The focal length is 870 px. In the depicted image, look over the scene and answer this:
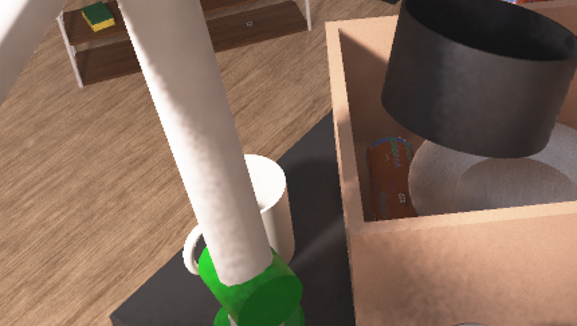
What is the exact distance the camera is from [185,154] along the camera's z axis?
62.5cm

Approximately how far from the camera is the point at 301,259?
0.91m

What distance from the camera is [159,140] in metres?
2.15

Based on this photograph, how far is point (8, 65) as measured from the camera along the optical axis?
0.45 meters

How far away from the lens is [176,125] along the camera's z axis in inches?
23.75

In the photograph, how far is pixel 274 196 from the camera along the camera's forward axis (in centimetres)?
91.3

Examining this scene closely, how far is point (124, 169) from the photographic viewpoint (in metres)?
2.09

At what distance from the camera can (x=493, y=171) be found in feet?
3.06
